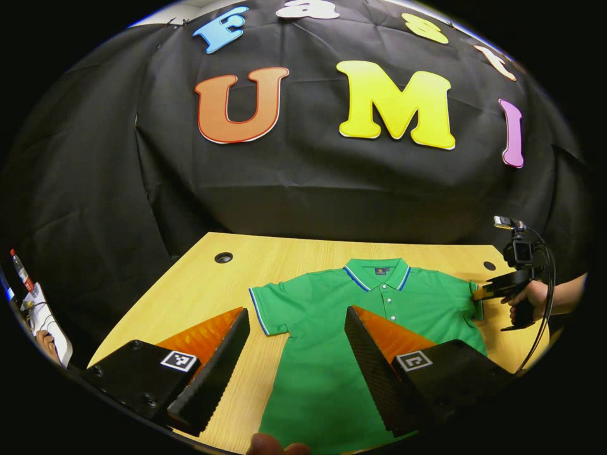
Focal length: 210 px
Would you say the green shirt @ [337, 328] is behind the table @ [196, 297], depth-wise, from the camera's view? -> No
Looking at this photo, what's the depth of the surface at [267, 150]? Roughly is fine. -> I'd say 49 centimetres.
Depth of the surface at [345, 122] from the viewer? Roughly is fine. -> Depth: 43 centimetres.
the depth at the surface at [219, 91]? Roughly is fine. -> Around 42 centimetres.
What is the distance between the camera and the surface at [177, 116]? Roughly is fine. -> Roughly 44 centimetres from the viewpoint.
depth of the surface at [415, 141]
Roughly is fine. -> About 42 centimetres.
